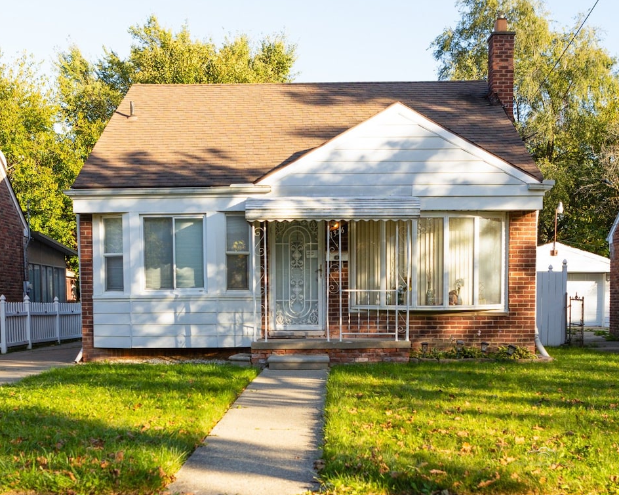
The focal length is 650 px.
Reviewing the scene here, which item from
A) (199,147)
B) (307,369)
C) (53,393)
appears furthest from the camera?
(199,147)

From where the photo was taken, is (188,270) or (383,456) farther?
(188,270)

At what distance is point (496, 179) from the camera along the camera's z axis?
11538 millimetres

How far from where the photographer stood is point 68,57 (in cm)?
3660

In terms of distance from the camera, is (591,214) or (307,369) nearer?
(307,369)

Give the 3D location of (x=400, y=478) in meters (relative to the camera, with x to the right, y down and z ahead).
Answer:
(0.67, 1.70, 4.76)

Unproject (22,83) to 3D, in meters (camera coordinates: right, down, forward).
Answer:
(-12.94, -7.39, 29.27)

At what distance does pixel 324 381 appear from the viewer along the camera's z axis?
9393 millimetres

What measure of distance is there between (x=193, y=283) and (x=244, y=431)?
20.0ft

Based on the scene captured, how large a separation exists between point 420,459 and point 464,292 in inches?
276

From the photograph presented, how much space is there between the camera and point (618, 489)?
15.3 feet

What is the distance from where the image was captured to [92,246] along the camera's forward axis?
1212 cm

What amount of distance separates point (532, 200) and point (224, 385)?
644 centimetres

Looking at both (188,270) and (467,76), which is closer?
(188,270)

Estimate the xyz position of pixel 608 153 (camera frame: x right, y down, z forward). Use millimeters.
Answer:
(13653, -4307, 29294)

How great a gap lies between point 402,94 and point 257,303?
6.42 metres

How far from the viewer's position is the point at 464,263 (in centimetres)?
1194

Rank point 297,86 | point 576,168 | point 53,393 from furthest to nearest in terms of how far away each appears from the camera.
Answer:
point 576,168
point 297,86
point 53,393

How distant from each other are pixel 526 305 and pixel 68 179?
77.6ft

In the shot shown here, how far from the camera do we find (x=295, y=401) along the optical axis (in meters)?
7.89

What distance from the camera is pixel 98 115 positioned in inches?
1399

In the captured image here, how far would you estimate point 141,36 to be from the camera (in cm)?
3483

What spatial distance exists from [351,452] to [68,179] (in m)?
27.2
